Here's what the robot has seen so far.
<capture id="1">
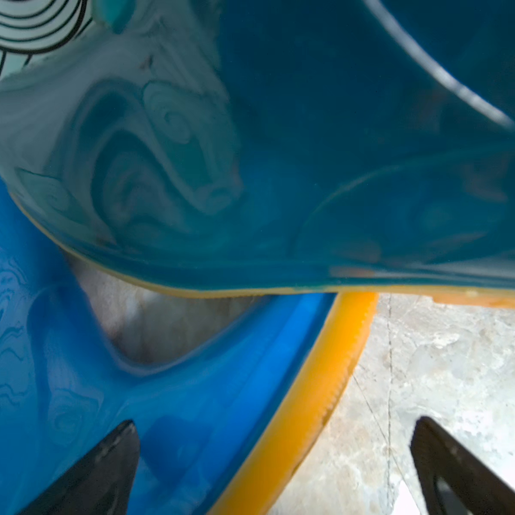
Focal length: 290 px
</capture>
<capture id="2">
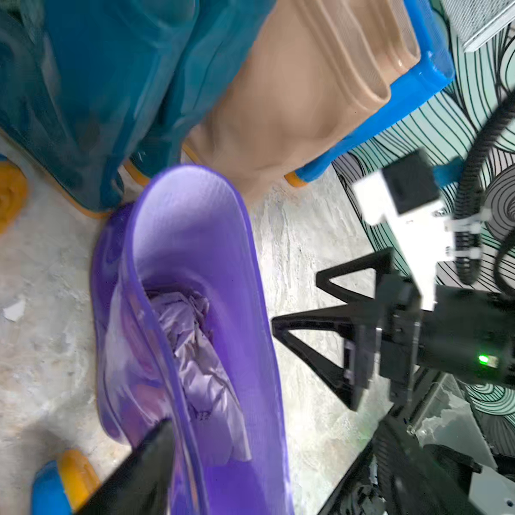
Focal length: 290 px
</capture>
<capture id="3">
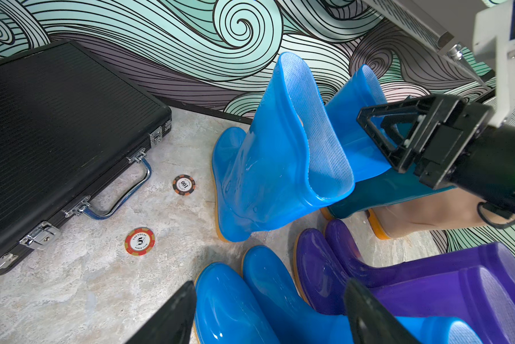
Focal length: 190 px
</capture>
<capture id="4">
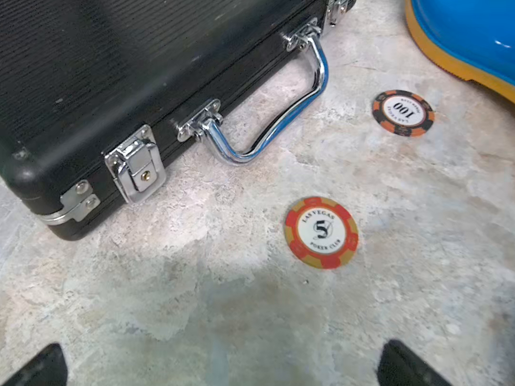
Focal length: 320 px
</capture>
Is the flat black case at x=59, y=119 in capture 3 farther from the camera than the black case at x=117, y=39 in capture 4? Yes.
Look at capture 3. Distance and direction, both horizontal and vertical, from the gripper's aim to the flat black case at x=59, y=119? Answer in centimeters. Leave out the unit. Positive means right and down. -30.5, -3.1
